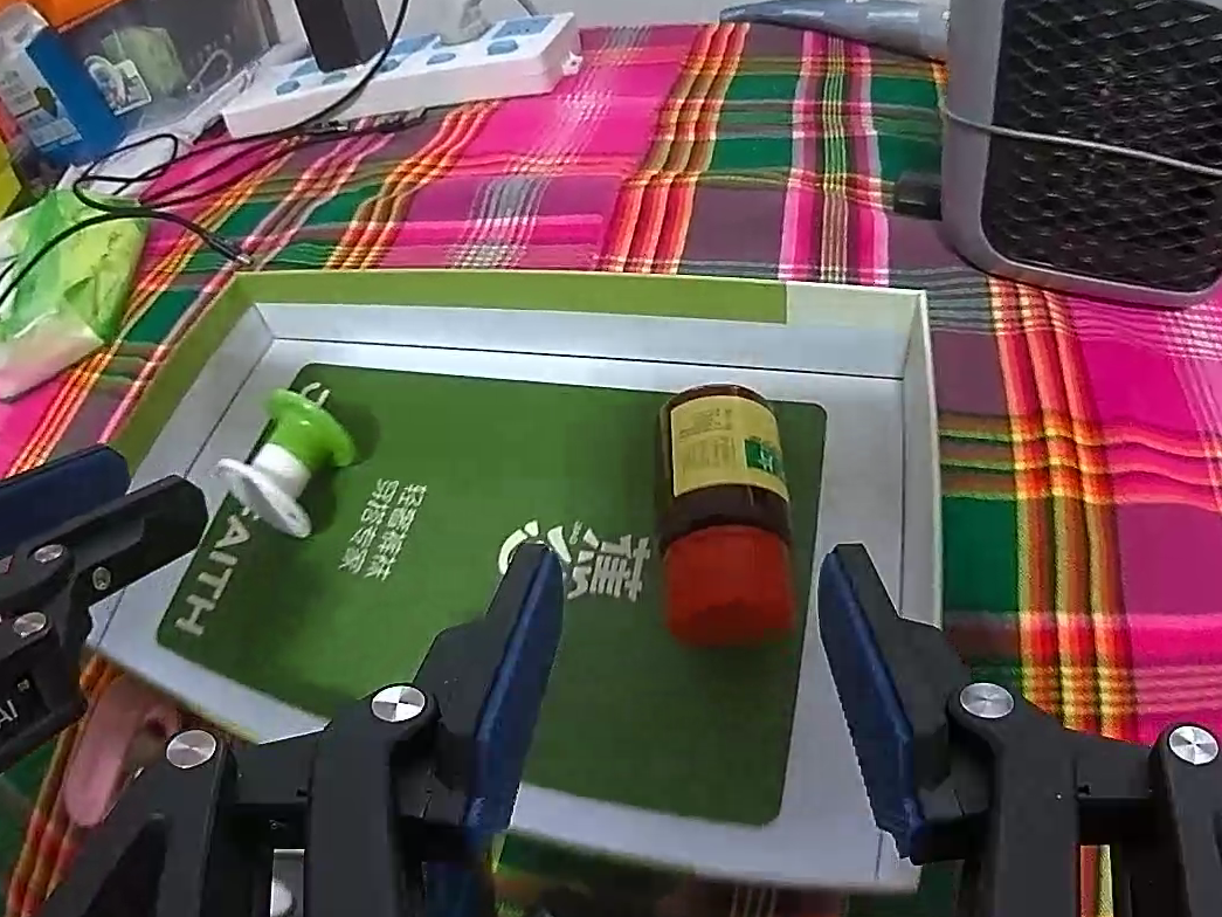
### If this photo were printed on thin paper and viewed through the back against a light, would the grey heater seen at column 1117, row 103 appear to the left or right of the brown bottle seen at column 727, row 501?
left

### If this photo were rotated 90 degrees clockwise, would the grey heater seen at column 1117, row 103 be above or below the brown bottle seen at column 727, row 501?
below

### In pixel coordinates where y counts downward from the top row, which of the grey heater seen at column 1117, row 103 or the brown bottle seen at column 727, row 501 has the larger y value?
the brown bottle

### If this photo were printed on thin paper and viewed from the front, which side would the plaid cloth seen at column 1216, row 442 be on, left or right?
right

